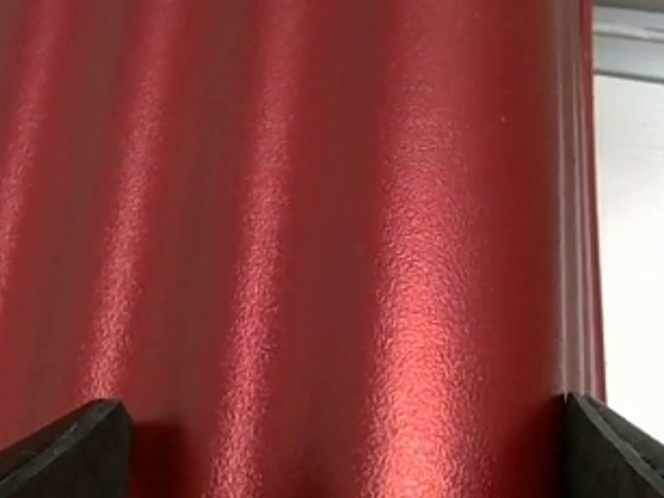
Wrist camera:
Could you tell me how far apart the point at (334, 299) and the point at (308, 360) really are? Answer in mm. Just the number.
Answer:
11
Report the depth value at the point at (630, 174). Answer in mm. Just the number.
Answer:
397
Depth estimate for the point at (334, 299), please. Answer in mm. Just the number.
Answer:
143
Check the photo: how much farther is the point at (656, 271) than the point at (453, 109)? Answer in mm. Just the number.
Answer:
223
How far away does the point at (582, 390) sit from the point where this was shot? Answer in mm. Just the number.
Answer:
146
